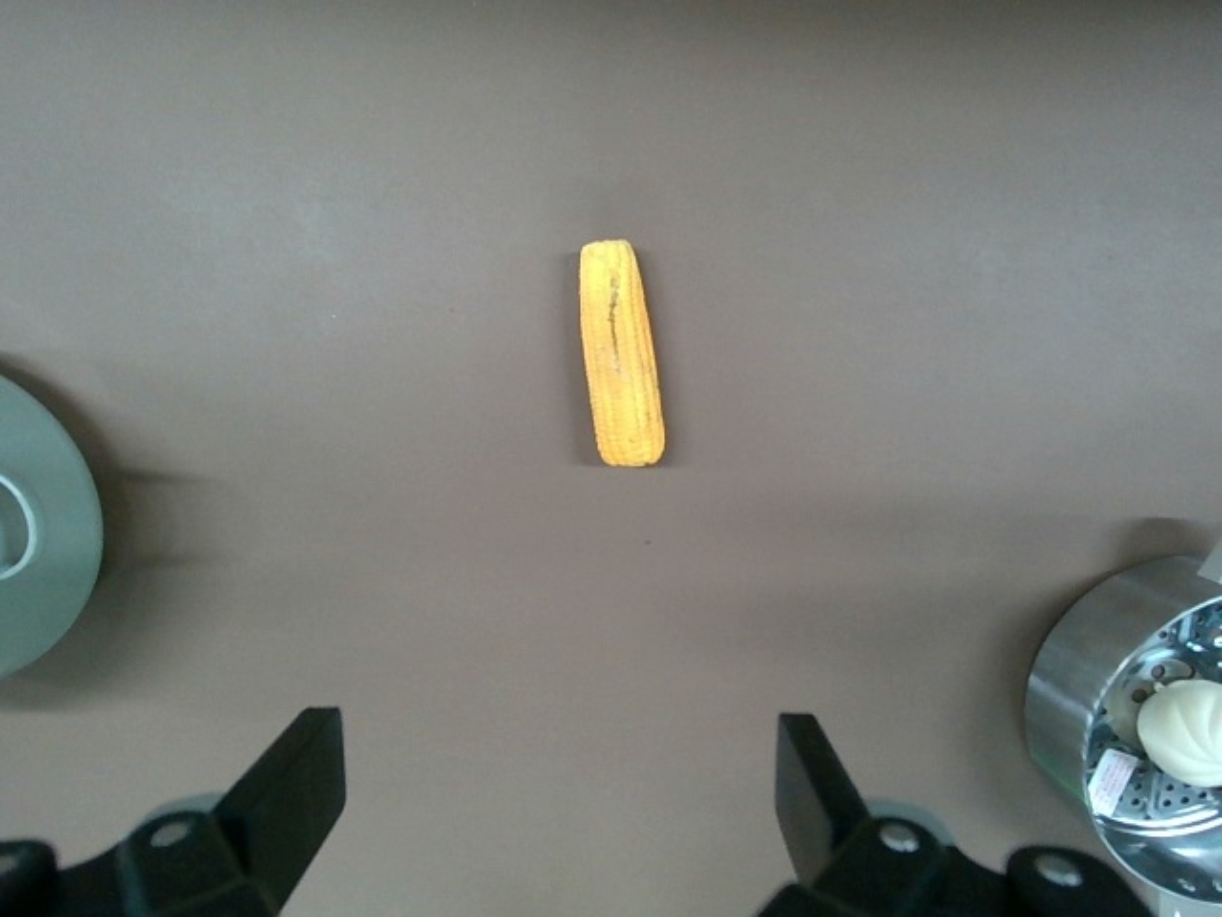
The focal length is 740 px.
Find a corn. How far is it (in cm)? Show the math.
Location: (623, 381)
Opposite edges: (603, 242), (635, 467)
Span in the image = sqrt((635 - 603)^2 + (467 - 242)^2) = 227 px
Real span: about 15.1 cm
Depth = focal length * real span / span in the image = 740 * 15.1 / 227 = 49.2 cm
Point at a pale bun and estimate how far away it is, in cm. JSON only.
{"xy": [1184, 726], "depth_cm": 54.6}
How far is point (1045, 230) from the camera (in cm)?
52.6
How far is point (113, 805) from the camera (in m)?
0.603
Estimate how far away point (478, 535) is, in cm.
56.5
